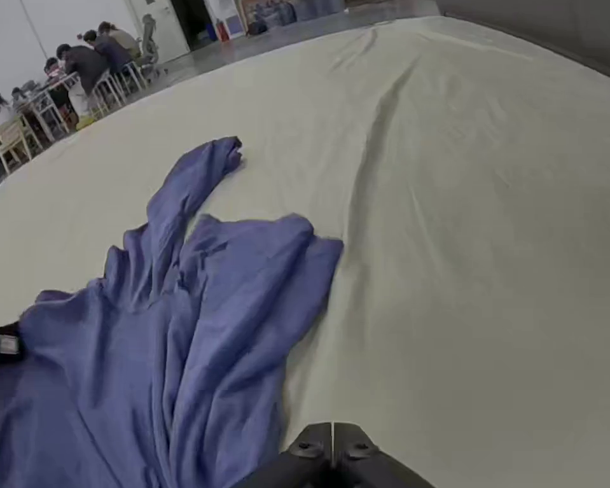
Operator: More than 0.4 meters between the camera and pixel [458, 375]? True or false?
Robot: false
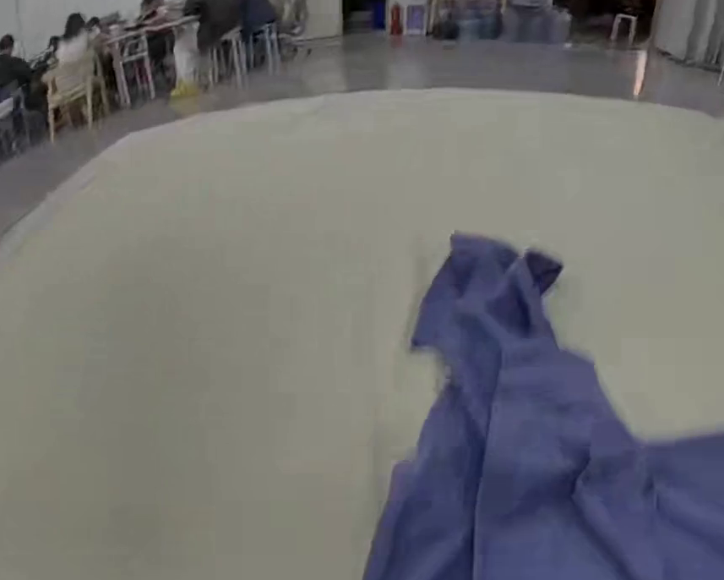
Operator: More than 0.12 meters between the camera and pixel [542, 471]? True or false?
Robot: true
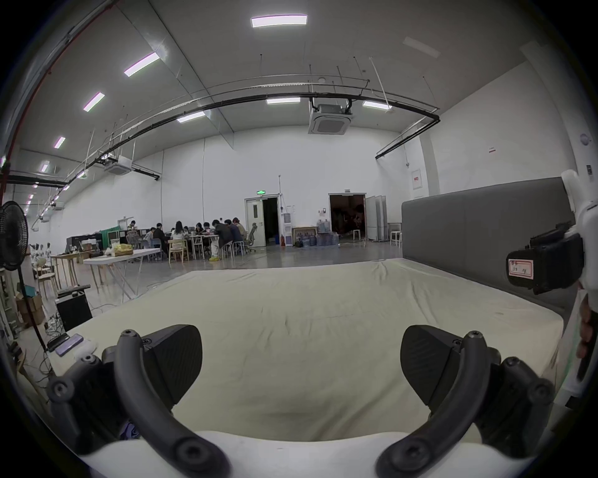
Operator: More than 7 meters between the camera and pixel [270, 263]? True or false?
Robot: false
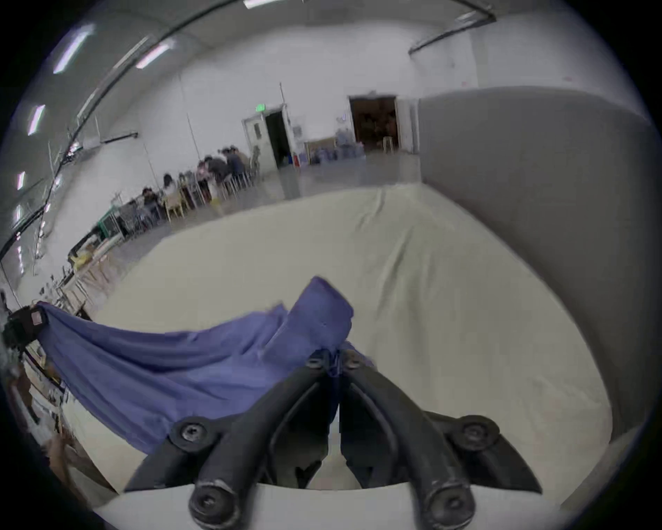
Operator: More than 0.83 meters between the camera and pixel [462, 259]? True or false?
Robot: false
